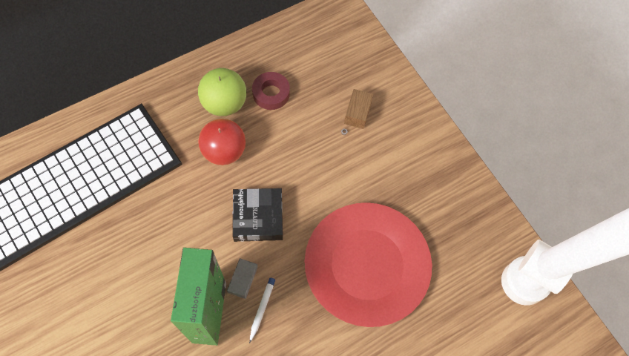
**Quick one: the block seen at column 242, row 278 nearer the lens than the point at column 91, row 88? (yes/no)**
Yes

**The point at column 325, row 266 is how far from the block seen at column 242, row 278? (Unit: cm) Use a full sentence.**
The estimated distance from the point at column 325, row 266 to the block seen at column 242, row 278 is 12.6cm.

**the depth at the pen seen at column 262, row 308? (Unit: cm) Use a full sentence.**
The distance from the camera to the pen seen at column 262, row 308 is 92.7cm.

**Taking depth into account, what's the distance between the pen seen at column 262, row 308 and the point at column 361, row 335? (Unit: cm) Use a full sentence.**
The estimated distance from the point at column 361, row 335 to the pen seen at column 262, row 308 is 15.1cm.

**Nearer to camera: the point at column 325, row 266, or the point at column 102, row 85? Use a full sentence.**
Of the two, the point at column 325, row 266 and the point at column 102, row 85, the one nearest the camera is the point at column 325, row 266.

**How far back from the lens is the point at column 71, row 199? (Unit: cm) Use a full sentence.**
The distance between the lens and the point at column 71, row 199 is 97.5cm.

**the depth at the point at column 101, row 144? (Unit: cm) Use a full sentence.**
Looking through the camera, the point at column 101, row 144 is about 101.3cm away.

